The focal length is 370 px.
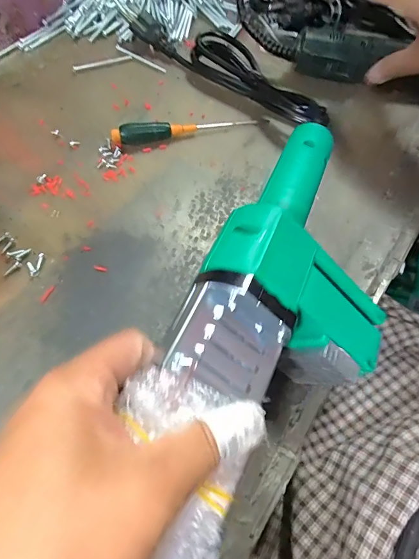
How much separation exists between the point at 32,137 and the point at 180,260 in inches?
7.25

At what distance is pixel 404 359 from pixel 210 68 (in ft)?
1.210

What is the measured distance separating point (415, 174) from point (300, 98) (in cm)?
12.8

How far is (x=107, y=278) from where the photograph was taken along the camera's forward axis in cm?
28.0

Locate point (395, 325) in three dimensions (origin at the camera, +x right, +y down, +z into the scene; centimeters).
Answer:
(20.5, 5.1, 41.6)

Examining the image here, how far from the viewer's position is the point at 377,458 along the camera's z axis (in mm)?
315

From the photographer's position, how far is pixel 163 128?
0.338 m

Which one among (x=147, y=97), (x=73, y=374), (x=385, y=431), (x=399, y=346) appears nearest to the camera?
(x=73, y=374)

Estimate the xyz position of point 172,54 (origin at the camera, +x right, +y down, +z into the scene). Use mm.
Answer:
(-39, -238, 394)

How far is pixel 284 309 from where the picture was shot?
18.8 cm

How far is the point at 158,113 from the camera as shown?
1.191 ft

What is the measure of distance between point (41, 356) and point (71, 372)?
13.0 centimetres

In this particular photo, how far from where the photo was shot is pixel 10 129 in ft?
1.114

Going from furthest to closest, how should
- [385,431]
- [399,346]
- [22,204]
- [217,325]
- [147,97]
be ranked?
1. [399,346]
2. [147,97]
3. [385,431]
4. [22,204]
5. [217,325]

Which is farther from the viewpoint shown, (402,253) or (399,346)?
(399,346)

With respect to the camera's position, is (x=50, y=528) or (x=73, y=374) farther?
(x=73, y=374)

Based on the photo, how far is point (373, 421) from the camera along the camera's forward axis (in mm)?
377

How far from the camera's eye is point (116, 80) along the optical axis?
375 millimetres

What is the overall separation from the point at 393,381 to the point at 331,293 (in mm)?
247

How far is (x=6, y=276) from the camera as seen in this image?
276 mm

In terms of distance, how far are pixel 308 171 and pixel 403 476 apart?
0.770ft

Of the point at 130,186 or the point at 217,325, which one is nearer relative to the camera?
the point at 217,325

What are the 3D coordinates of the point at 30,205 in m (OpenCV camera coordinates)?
(-0.147, -0.061, 0.305)
